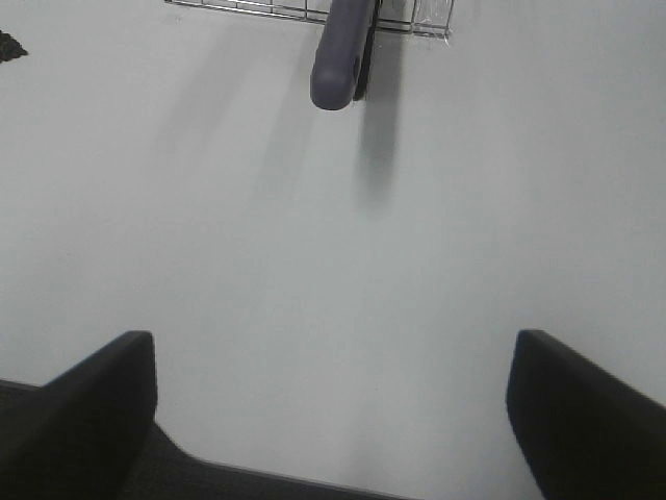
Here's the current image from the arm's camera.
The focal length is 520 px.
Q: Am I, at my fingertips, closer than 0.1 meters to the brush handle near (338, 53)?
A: no
